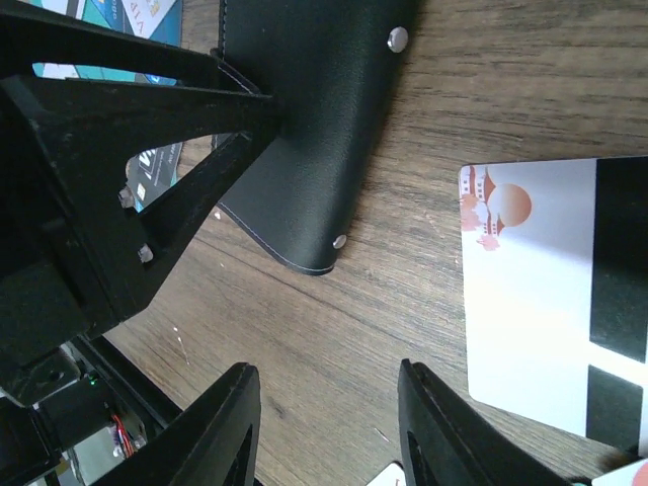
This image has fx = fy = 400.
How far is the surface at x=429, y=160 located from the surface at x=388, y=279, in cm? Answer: ~5.0 cm.
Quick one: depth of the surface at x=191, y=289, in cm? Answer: ~26.4 cm.
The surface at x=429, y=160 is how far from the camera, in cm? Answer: ~13.0 cm.
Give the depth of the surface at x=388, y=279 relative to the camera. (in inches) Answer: ~6.1 in.
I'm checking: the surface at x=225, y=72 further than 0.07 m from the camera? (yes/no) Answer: Yes.
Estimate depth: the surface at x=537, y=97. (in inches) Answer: ~4.1 in.
